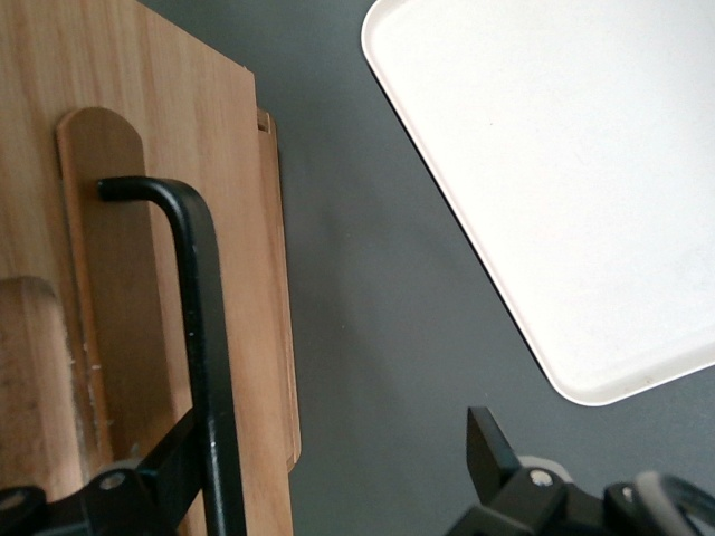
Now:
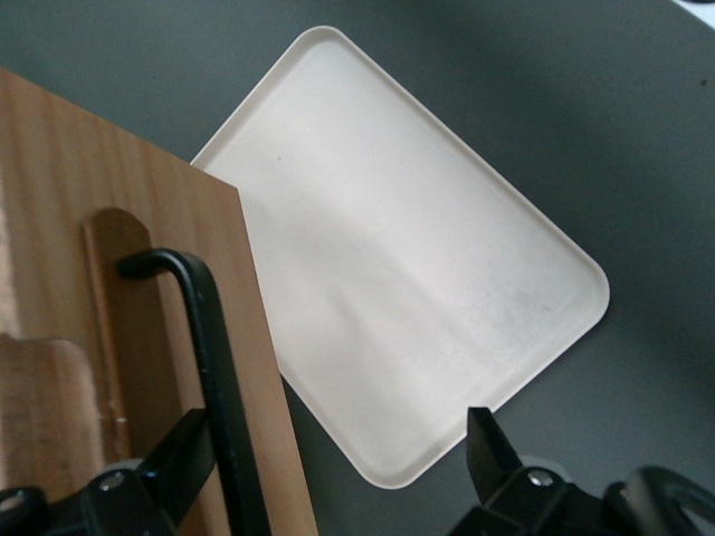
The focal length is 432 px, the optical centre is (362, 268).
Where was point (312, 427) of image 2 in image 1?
[498, 325]
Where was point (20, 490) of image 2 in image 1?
on the gripper
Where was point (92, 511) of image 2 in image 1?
on the gripper
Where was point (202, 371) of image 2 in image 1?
moved
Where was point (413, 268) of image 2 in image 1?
[685, 178]
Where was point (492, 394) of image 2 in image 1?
out of view
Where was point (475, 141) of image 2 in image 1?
out of view
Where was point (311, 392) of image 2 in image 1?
[509, 290]
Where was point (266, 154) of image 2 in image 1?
out of view
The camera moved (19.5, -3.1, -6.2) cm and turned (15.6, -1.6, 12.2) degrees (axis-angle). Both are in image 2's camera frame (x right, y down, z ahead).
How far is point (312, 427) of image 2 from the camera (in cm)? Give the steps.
In image 1: (498, 325)
Lens distortion: small
With the camera's turn undone = (498, 325) rotated by (-15.6, 1.6, -12.2) degrees = (544, 418)
Shift in x = 544 - 312 = 232 px
Pixels from centre = 544 - 362 = 182 px
Depth = (focal length × move right - pixels from centre × move ahead) / shift = (432 × 19.5 - 182 × (-6.2)) / 232 = (8424 - (-1128.4)) / 232 = 9552.4 / 232 = 41.2 cm
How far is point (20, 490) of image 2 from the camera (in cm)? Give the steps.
In image 1: it moves with the camera, so can't triangulate
Depth ≈ 9.3 cm
